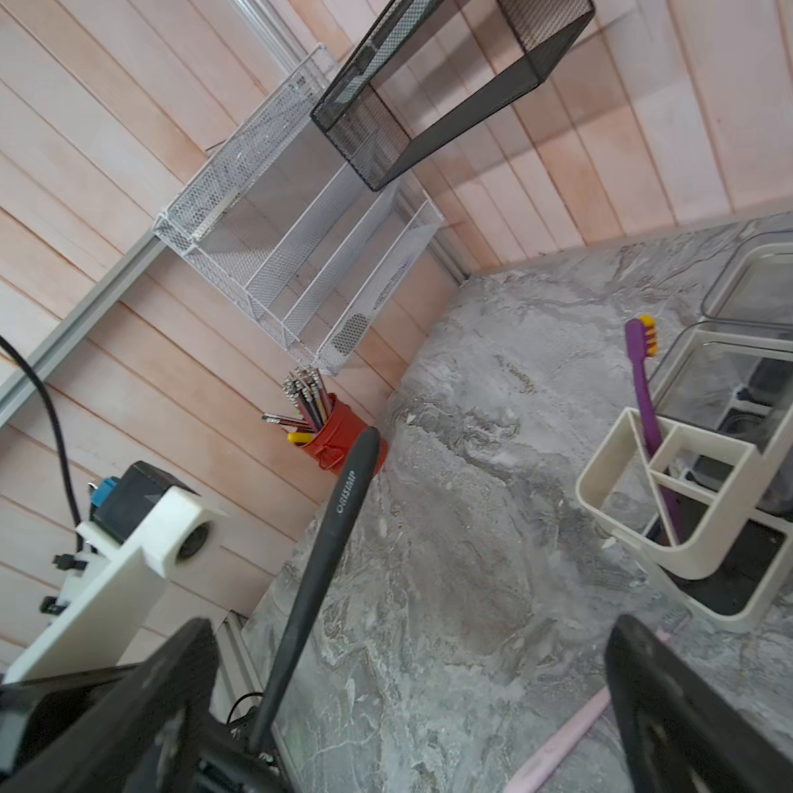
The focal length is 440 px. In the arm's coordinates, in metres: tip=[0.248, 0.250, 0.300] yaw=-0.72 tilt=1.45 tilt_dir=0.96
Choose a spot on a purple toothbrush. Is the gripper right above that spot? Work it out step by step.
Purple toothbrush: at (644, 390)
Going straight down, the gripper lands: below the image
Offset right in the image: about 0.065 m
Offset up in the image: about 0.185 m
Image right, in the arm's axes = (cos(yaw), sin(yaw)) = (cos(-0.72), sin(-0.72)) = (0.752, -0.659)
Image up, in the arm's axes = (-sin(yaw), cos(yaw)) = (0.659, 0.752)
Move = offset right * image right + offset up * image up = 0.065 * (0.752, -0.659) + 0.185 * (0.659, 0.752) = (0.171, 0.096) m
New position = tip + move = (0.248, 0.250) + (0.171, 0.096) = (0.419, 0.346) m
Distance to move = sqrt(0.171^2 + 0.096^2) = 0.196 m
Lined up (within 0.02 m)? 0.196 >= 0.02, so no
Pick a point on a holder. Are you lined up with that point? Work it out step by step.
Holder: at (599, 456)
Going straight down, the gripper lands: below the image
Offset right in the image: about 0.019 m
Offset up in the image: about 0.177 m
Image right, in the arm's axes = (cos(yaw), sin(yaw)) = (cos(-0.72), sin(-0.72)) = (0.752, -0.659)
Image up, in the arm's axes = (-sin(yaw), cos(yaw)) = (0.659, 0.752)
Move = offset right * image right + offset up * image up = 0.019 * (0.752, -0.659) + 0.177 * (0.659, 0.752) = (0.131, 0.121) m
New position = tip + move = (0.248, 0.250) + (0.131, 0.121) = (0.379, 0.371) m
Distance to move = sqrt(0.131^2 + 0.121^2) = 0.178 m
Lined up (within 0.02 m)? 0.178 >= 0.02, so no
